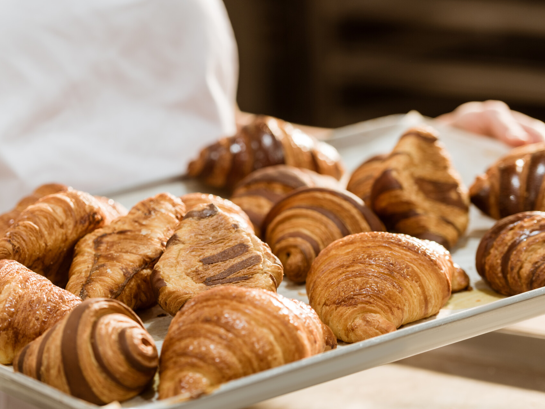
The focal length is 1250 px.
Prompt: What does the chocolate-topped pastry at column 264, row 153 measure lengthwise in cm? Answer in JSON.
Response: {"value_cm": 15}

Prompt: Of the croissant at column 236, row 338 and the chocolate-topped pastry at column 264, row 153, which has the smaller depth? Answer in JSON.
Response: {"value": "croissant"}

